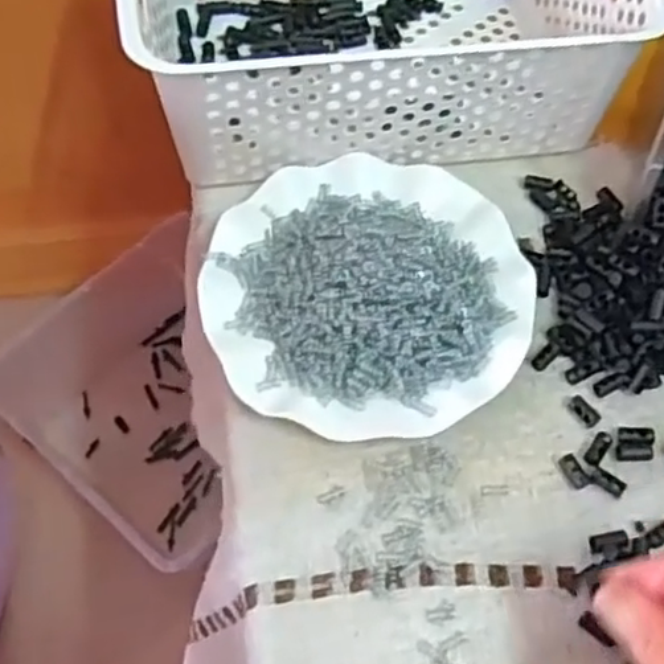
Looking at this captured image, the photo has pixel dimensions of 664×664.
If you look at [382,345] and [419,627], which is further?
[382,345]

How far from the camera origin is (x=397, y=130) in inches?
20.15

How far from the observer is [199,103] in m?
0.457

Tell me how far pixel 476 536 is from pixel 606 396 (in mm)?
113

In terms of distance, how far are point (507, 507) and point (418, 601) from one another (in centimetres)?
6.7

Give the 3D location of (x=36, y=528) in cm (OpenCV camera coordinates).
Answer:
(-30.3, 20.1, 89.2)

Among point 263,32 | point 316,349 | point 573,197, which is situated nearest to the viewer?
point 316,349

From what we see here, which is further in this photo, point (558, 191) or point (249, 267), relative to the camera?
point (558, 191)

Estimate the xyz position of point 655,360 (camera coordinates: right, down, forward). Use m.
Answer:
(0.182, 0.016, 0.468)

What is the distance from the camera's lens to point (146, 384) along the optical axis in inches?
38.85

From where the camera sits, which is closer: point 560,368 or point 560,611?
point 560,611

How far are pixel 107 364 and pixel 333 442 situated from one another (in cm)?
59.6

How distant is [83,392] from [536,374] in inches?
25.33

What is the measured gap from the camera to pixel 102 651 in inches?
34.48

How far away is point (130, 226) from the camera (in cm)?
100.9

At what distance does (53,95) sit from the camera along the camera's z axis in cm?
79.6

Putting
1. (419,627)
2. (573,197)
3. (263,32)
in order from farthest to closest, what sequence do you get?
1. (263,32)
2. (573,197)
3. (419,627)

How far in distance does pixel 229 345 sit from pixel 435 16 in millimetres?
323

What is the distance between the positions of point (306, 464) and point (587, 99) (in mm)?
276

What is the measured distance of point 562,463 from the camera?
0.445 meters

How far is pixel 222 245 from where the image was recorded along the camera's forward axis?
48.9cm

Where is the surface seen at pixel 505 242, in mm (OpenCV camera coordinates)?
(103, -53, 493)

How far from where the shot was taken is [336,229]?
47.9 centimetres
